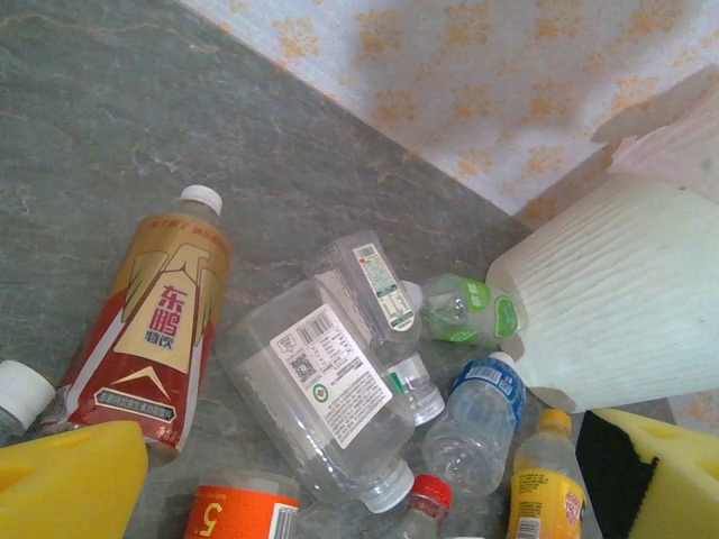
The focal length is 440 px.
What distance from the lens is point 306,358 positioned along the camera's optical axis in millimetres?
296

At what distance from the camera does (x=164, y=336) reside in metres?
0.236

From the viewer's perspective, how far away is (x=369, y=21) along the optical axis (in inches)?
18.92

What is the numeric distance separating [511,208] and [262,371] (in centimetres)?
52.5

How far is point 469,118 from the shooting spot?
0.564 m

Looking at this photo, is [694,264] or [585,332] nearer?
[694,264]

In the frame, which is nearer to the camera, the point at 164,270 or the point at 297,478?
the point at 164,270

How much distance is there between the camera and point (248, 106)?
0.456 m

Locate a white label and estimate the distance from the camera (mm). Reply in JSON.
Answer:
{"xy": [326, 387], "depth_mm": 296}

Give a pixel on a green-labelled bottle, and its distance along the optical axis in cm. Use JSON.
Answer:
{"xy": [472, 312], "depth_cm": 42.2}

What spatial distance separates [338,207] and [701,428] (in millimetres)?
693

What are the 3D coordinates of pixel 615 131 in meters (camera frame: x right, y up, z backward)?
(0.335, 0.178, -0.561)

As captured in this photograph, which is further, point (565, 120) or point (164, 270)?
point (565, 120)

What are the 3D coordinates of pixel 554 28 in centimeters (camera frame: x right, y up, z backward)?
(21.6, 26.0, -47.1)

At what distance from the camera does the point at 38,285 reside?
0.271 meters

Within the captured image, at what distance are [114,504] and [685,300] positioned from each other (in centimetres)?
42.7

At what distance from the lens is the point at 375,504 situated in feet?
0.987

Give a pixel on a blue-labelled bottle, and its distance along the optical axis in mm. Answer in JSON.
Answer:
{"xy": [478, 421], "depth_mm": 348}

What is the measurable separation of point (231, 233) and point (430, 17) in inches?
12.59

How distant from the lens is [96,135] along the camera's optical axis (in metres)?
0.340
